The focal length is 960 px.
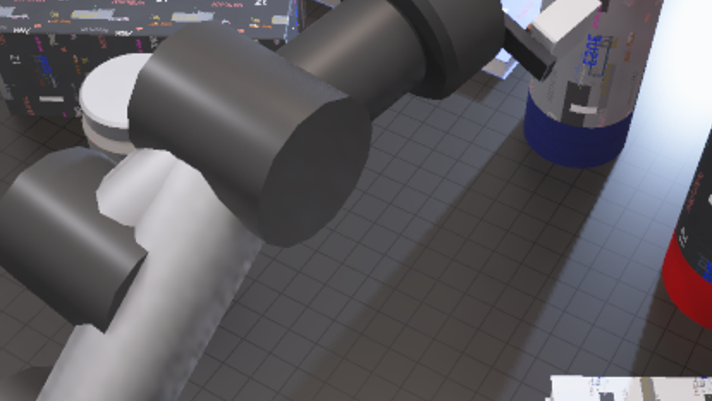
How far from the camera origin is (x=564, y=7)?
40.8 centimetres

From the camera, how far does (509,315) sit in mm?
598

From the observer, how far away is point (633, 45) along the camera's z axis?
0.602m

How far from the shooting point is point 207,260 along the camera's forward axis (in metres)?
0.327
